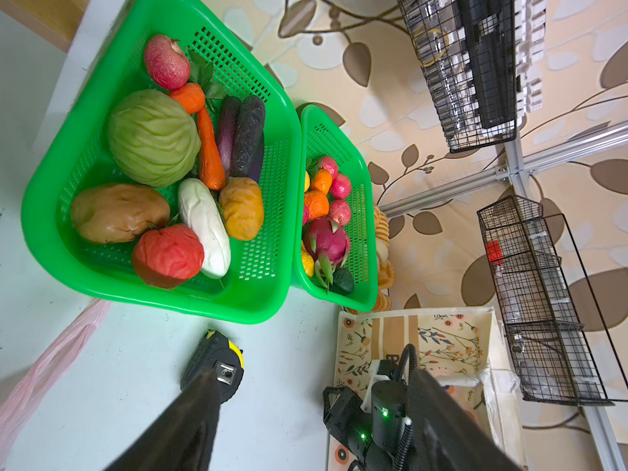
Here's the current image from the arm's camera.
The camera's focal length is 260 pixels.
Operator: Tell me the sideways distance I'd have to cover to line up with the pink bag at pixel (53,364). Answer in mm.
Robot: left: 238
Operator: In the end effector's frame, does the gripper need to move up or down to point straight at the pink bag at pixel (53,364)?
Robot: down
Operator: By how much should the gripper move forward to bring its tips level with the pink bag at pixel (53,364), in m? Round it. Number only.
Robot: 0.11
